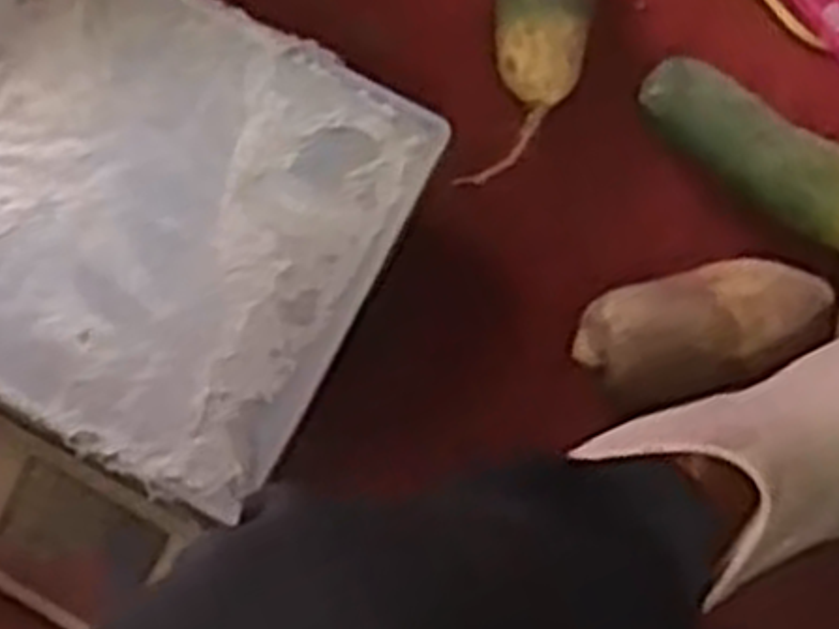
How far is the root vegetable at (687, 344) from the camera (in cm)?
76.4
